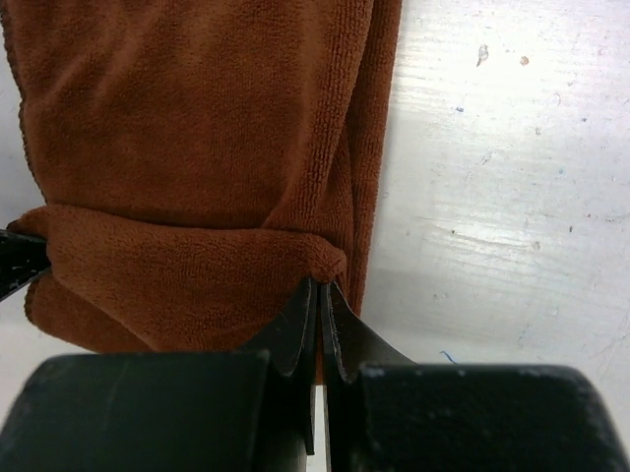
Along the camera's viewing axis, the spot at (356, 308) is 16.9 cm out.
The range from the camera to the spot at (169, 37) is 14.7 cm.
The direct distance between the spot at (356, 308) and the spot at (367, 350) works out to 8.8 cm.
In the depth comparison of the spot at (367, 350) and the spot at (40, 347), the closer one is the spot at (367, 350).
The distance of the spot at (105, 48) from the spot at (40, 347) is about 16.5 cm.
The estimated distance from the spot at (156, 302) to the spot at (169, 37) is 10.4 cm.
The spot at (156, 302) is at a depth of 15.8 cm.
